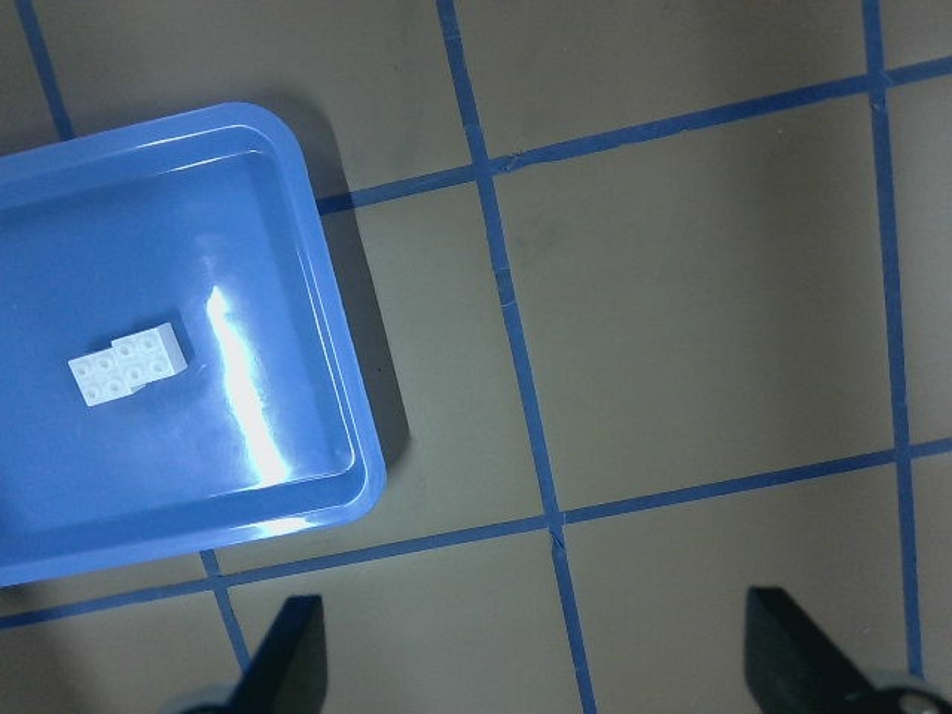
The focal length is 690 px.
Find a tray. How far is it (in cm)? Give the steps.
Location: (353, 417)
Edge pixels: (114, 130), (197, 550)
Apparent size = sqrt((197 - 114)^2 + (550 - 130)^2) = 428 px
Physical size ≈ 26.8 cm
Depth = focal length * physical size / apparent size = 690 * 26.8 / 428 = 43.2 cm
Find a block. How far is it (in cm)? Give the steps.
Location: (131, 363)
Edge pixels: (79, 386), (178, 342)
Apparent size = sqrt((178 - 79)^2 + (386 - 342)^2) = 108 px
Physical size ≈ 6.8 cm
Depth = focal length * physical size / apparent size = 690 * 6.8 / 108 = 43.4 cm
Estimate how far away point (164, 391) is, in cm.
46.4
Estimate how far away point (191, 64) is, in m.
0.41
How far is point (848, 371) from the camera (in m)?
0.45
